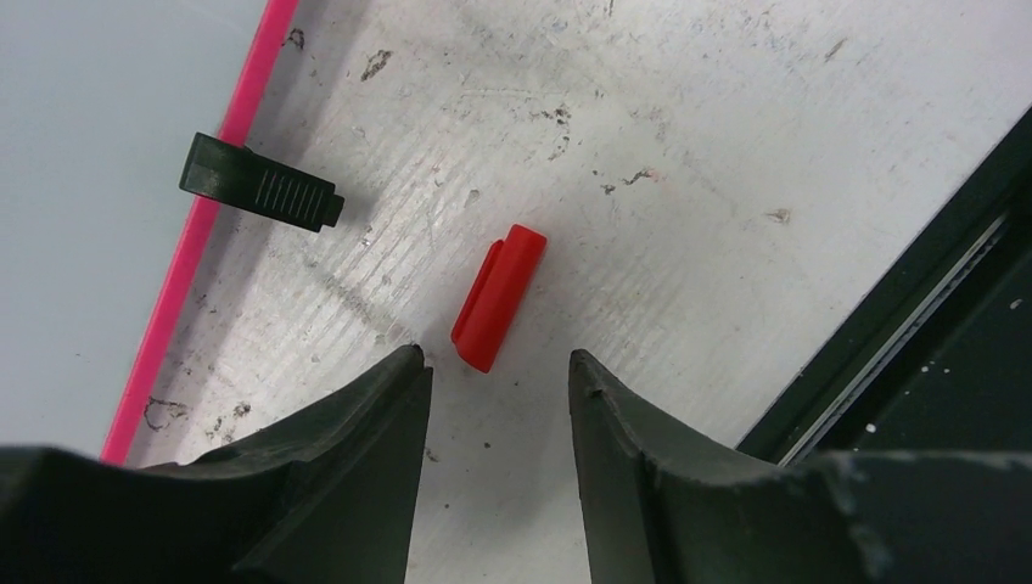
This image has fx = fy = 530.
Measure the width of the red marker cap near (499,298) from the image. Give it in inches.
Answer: I'd estimate 0.6in.
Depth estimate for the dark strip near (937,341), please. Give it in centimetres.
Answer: Close to 16.2cm.
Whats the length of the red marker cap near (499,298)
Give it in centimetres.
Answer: 4.2cm, roughly.
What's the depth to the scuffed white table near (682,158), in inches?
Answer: The depth is 6.0in.
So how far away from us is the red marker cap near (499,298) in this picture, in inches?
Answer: I'd estimate 5.9in.
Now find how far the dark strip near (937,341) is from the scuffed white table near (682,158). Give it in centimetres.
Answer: ~10.0cm
